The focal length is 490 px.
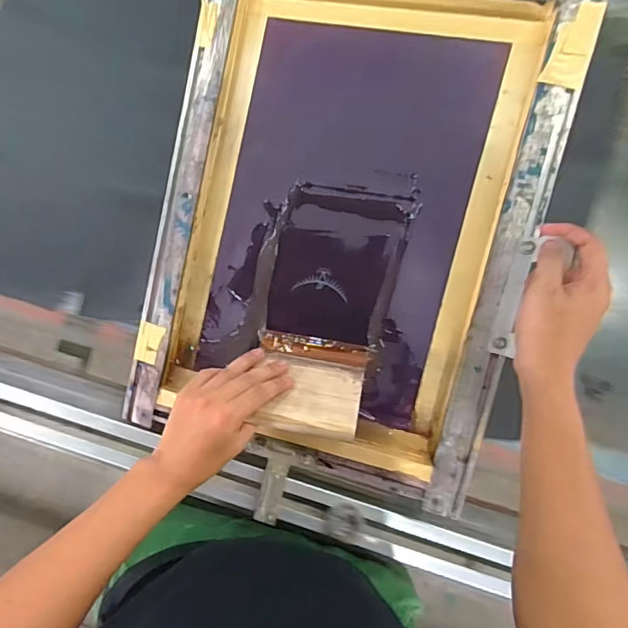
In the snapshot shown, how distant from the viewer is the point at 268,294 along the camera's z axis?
1.868 ft

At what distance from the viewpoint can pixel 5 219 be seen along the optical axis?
59.9 centimetres

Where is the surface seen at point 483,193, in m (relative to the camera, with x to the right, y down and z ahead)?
(0.172, -0.123, 0.539)

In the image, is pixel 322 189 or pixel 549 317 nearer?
pixel 549 317

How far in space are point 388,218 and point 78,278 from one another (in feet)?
1.275

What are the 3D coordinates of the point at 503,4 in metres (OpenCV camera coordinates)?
(0.179, -0.298, 0.518)

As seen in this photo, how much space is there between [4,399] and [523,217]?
62.2 centimetres

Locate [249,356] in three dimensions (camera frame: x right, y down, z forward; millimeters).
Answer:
(-70, 46, 515)

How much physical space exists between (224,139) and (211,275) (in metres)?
0.160

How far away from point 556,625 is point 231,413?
0.295 metres

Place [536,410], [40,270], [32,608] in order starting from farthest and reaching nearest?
[40,270], [536,410], [32,608]

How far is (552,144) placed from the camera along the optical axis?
50.9cm

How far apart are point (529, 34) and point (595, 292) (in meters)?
0.266

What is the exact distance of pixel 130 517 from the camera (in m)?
0.409

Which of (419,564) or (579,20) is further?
(419,564)

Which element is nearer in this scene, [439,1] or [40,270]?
[439,1]

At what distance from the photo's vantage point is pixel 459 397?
525 mm

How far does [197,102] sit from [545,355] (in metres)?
0.438

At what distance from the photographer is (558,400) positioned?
0.416m

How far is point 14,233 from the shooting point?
1.967 ft

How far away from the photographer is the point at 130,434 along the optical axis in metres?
0.606

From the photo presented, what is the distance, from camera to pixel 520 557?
0.411 metres

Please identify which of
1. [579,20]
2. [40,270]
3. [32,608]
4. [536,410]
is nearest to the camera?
[32,608]
